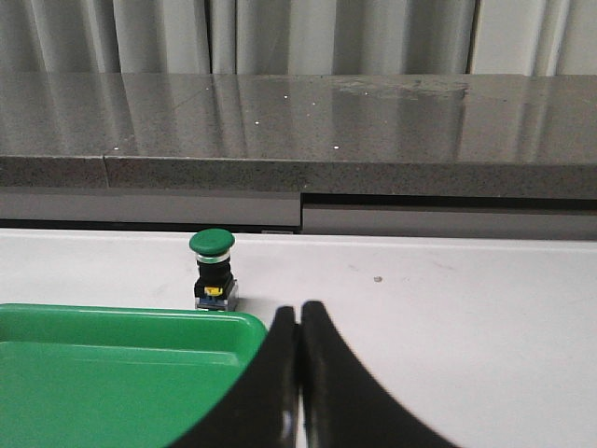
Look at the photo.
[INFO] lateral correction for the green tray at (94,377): left
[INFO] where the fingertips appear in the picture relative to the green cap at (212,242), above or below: below
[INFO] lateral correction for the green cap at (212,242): left
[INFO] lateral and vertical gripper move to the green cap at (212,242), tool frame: left 75 millimetres; down 88 millimetres
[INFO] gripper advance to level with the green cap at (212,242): 255 millimetres
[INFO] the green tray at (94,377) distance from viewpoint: 352 millimetres
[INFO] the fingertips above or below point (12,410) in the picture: above
